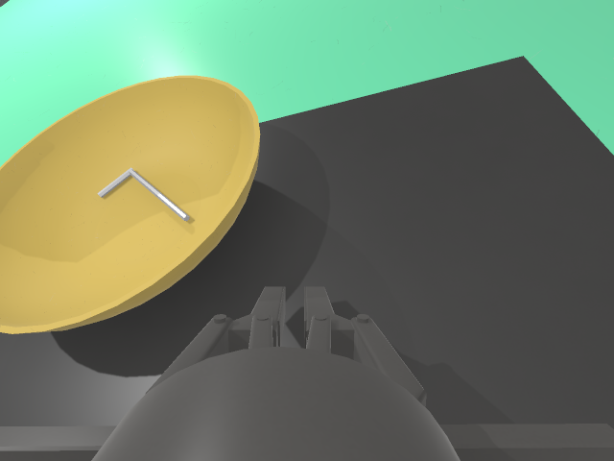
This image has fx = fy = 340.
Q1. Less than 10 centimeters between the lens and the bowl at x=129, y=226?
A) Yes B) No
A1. B)

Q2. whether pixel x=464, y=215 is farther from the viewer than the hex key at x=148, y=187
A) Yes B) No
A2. B)

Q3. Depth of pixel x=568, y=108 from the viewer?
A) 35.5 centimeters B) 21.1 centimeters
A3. B)

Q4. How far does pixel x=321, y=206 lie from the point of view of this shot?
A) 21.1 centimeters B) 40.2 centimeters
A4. A)

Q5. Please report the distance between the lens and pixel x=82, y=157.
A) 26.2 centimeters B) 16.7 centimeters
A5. A)

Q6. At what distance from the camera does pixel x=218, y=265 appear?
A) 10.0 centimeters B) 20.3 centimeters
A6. B)

